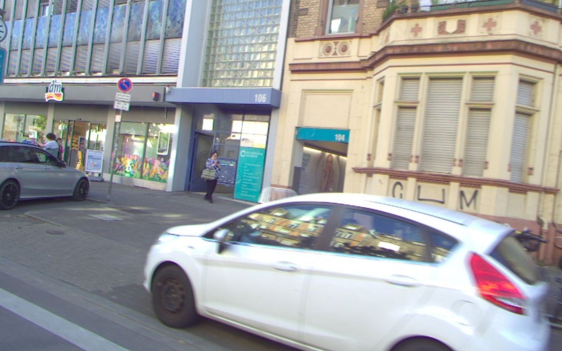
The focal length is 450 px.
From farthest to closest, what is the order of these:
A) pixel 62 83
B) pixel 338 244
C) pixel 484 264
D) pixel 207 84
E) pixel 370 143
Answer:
1. pixel 62 83
2. pixel 207 84
3. pixel 370 143
4. pixel 338 244
5. pixel 484 264

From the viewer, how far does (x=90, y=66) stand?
21.3 m

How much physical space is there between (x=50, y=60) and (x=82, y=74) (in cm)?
274

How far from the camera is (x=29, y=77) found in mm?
24158

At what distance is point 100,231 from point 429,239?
24.4ft

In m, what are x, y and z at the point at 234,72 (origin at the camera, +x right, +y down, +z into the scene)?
(-1.71, -3.76, 17.29)

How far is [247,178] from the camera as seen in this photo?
16234 mm

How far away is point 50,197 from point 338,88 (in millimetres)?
8350

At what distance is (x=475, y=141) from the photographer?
10.1 metres

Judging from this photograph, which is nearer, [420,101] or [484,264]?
[484,264]

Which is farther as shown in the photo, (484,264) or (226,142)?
(226,142)

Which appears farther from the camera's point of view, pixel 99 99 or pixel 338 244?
pixel 99 99

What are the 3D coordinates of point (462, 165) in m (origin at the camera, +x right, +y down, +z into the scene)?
(4.25, -0.21, 10.10)

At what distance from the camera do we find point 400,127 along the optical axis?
1125 centimetres

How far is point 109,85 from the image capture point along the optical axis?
20.3 metres

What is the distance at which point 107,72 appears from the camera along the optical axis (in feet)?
67.7

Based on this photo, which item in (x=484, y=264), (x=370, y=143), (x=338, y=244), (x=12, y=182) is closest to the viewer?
(x=484, y=264)

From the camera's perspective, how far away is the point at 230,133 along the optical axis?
55.1 feet

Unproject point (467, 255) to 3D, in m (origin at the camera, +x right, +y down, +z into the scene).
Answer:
(1.28, 0.53, 2.98)

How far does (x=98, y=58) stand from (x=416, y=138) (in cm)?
1591

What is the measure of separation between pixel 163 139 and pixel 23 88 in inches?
361

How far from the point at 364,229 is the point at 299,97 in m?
11.0

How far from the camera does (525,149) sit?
32.4 feet
